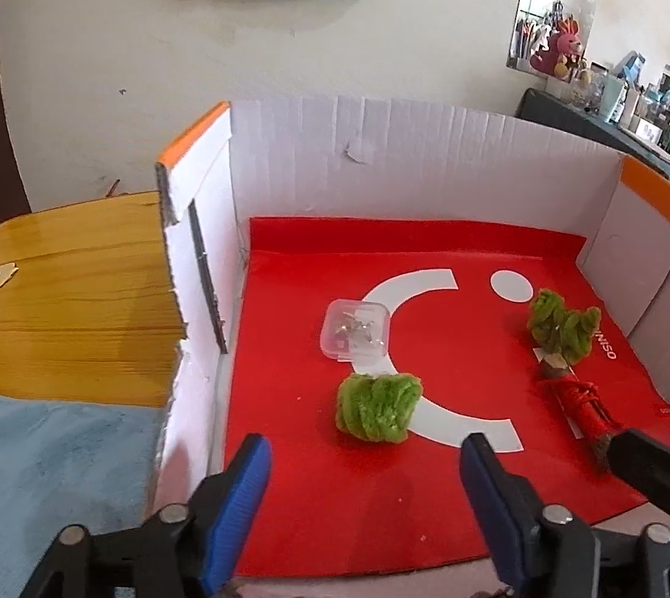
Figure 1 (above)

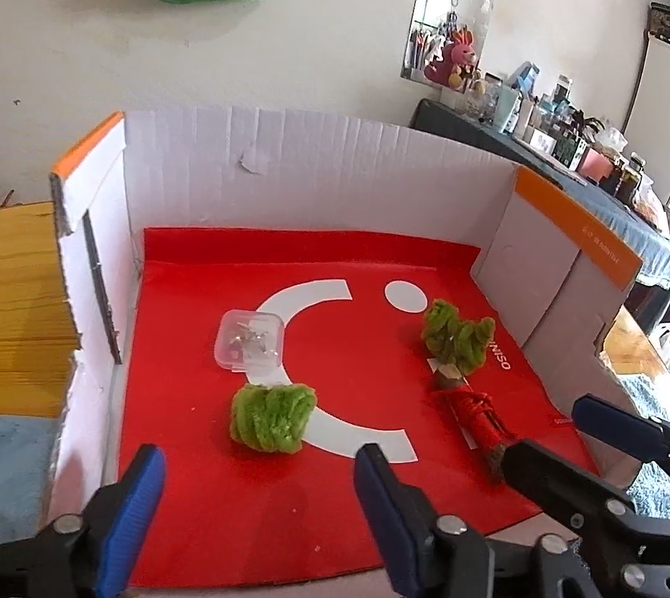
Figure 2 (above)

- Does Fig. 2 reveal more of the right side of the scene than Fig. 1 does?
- yes
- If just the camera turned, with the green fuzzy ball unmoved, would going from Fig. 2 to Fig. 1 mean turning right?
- no
